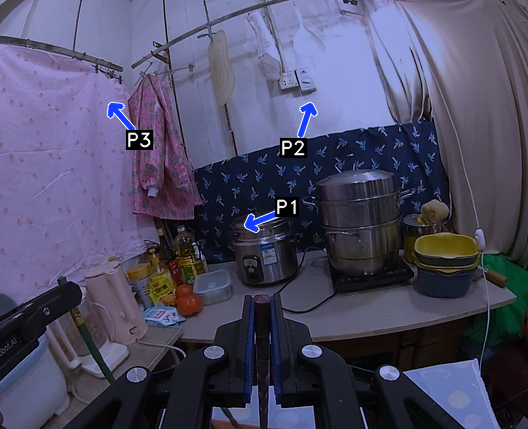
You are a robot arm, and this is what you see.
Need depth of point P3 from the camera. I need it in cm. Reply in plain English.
Maybe 98.6 centimetres.
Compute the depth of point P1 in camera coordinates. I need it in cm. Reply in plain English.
The depth is 91.0 centimetres.
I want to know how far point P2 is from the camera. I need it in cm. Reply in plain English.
Its depth is about 114.0 centimetres.
